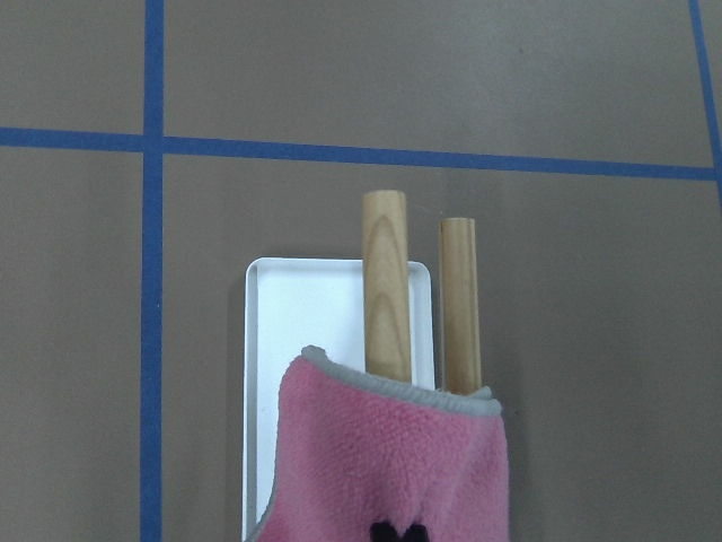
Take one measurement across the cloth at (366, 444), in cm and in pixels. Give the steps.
True size ≈ 7.2 cm
Edge pixels: (276, 444), (505, 444)
Size in pixels = 505 - 276 = 229 px
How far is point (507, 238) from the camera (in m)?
0.337
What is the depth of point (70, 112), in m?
0.277
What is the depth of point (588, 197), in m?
0.359
